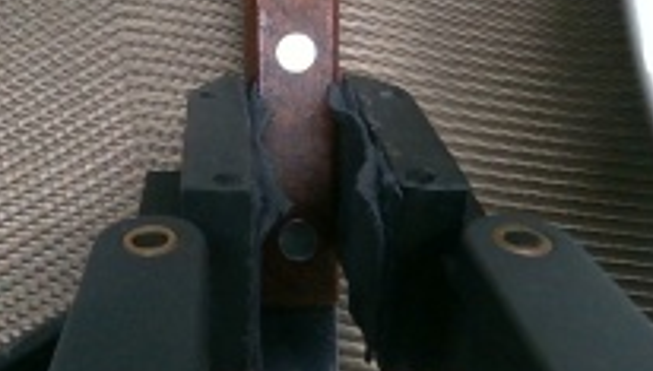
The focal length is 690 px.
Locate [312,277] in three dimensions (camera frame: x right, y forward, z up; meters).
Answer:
(-0.002, 0.098, -0.013)

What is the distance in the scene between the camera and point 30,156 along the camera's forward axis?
0.112 metres

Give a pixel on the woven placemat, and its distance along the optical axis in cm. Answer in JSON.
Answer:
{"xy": [30, 33], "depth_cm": 11.4}

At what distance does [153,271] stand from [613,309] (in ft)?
0.140

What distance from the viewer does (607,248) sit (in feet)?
0.427

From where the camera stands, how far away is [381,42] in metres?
0.126

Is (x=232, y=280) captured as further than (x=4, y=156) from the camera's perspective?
No

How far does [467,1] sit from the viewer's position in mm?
130

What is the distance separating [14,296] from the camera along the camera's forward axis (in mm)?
110

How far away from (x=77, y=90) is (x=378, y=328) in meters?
0.067

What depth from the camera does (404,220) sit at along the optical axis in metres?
0.079

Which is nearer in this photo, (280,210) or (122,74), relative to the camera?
(280,210)

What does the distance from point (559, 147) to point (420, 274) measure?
0.060 metres

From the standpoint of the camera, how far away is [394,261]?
8.1 cm

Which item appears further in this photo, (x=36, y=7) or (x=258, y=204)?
(x=36, y=7)

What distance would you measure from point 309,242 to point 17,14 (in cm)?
6.6

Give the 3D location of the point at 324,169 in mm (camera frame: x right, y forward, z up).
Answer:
(-1, 98, 2)

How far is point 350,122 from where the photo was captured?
9.3cm
